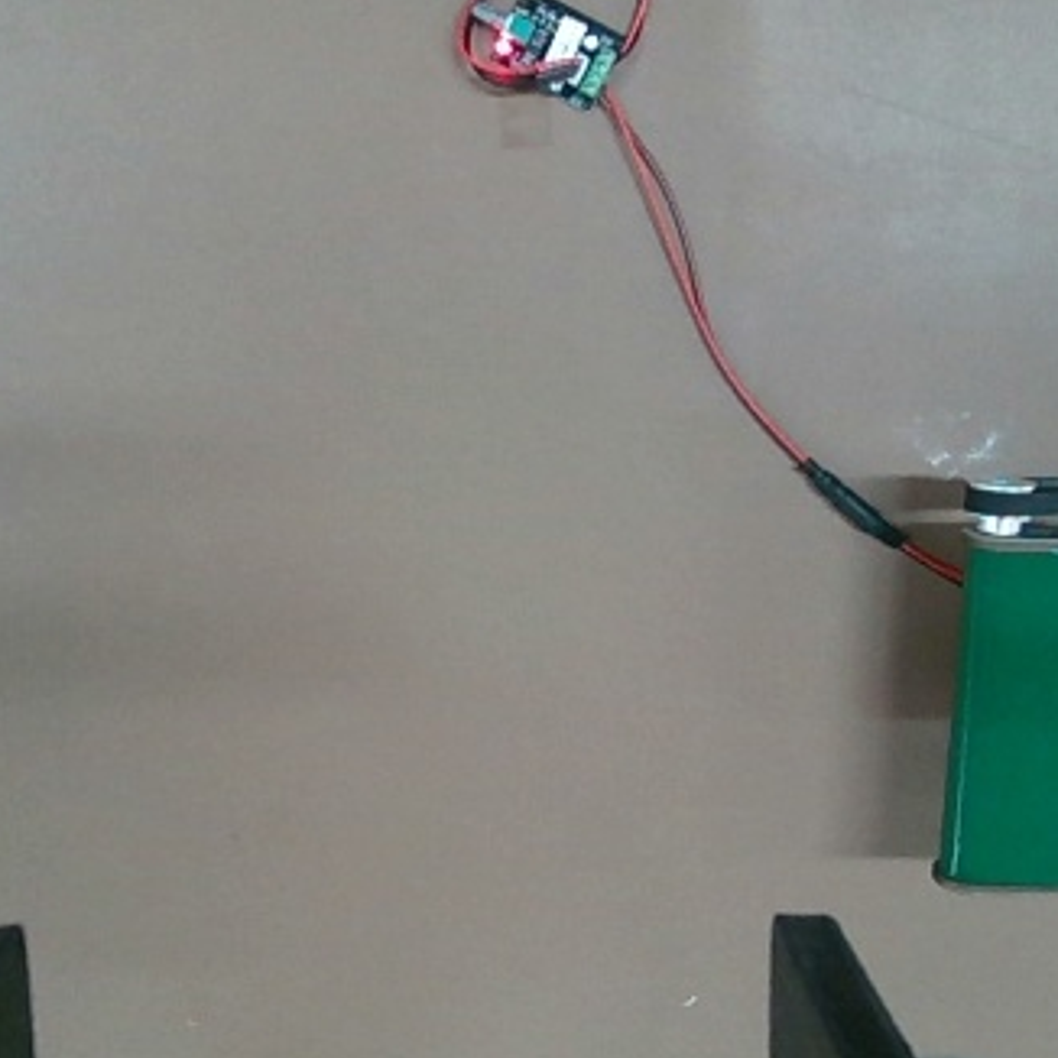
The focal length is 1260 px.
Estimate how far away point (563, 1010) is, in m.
0.63
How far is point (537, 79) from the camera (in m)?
0.55
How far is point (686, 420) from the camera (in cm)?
57.7
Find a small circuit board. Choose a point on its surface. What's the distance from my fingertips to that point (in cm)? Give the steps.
Where the fingertips would meet: pixel (408, 950), depth ≈ 16.4 cm
Small circuit board: pixel (546, 30), depth ≈ 54.0 cm
Forward = object depth - fingertip depth = 54.0 - 16.4 = 37.6 cm
Right of the fingertips ≈ 3.6 cm
Down from the fingertips ≈ -25.3 cm
Total distance = sqrt(forward^2 + right^2 + down^2) = sqrt(37.6^2 + 3.6^2 + (-25.3)^2) = 45.5 cm
